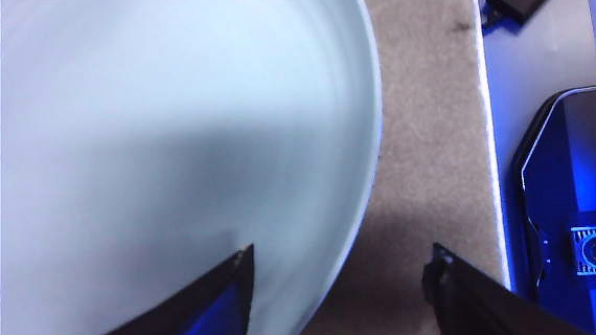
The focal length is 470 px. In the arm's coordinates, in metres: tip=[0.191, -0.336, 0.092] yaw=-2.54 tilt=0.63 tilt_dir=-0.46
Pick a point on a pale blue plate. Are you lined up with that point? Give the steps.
Pale blue plate: pixel (179, 123)
Going straight down, the gripper lands at: (350, 260)
Gap right in the image ≈ -0.081 m
Gap up in the image ≈ 0.055 m
Image right, in the arm's axes = (cos(yaw), sin(yaw)) = (cos(-2.54), sin(-2.54)) = (-0.824, -0.566)
Image up, in the arm's axes = (-sin(yaw), cos(yaw)) = (0.566, -0.824)
Move = gap right * image right + gap up * image up = -0.081 * (-0.824, -0.566) + 0.055 * (0.566, -0.824) = (0.098, 0.001) m
Goal = tip + move = (0.191, -0.336) + (0.098, 0.001) = (0.289, -0.335) m
Length of the move = sqrt(0.098^2 + 0.001^2) = 0.098 m
Lined up (within 0.02 m)? 0.098 >= 0.02, so no
